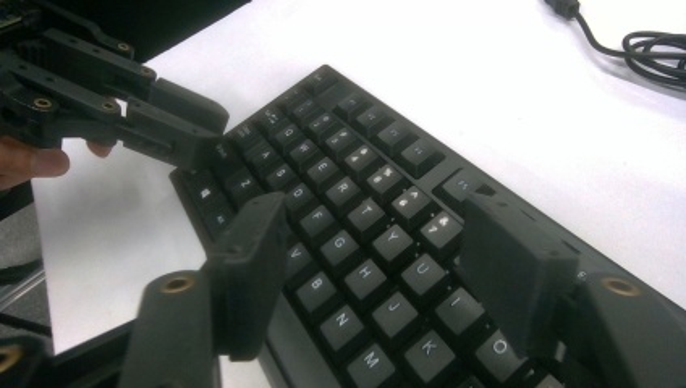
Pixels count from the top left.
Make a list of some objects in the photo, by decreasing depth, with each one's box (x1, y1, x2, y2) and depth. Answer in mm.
black usb cable: [545, 0, 686, 92]; 187 mm
black keyboard: [172, 66, 618, 388]; 141 mm

